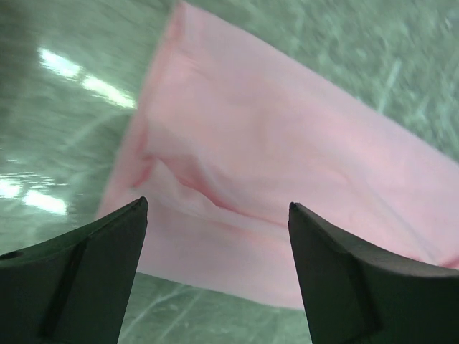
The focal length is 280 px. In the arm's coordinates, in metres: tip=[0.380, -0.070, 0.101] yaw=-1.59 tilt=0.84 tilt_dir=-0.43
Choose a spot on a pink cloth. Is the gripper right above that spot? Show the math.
Pink cloth: pixel (238, 134)
Spot straight below the gripper: (178, 182)
Gap right in the picture ≈ 0.051 m
Gap up in the picture ≈ 0.039 m
Picture right, in the arm's axes = (cos(yaw), sin(yaw)) = (cos(-1.59), sin(-1.59)) = (-0.019, -1.000)
Picture up, in the arm's axes = (-sin(yaw), cos(yaw)) = (1.000, -0.019)
Move = gap right × picture right + gap up × picture up = 0.051 × (-0.019, -1.000) + 0.039 × (1.000, -0.019) = (0.038, -0.052) m
Target = tip + move = (0.380, -0.070) + (0.038, -0.052) = (0.418, -0.122) m
Length of the move = √(0.038² + (-0.052)²) = 0.064 m
Lined up (within 0.02 m)? 0.064 ≥ 0.02, so no
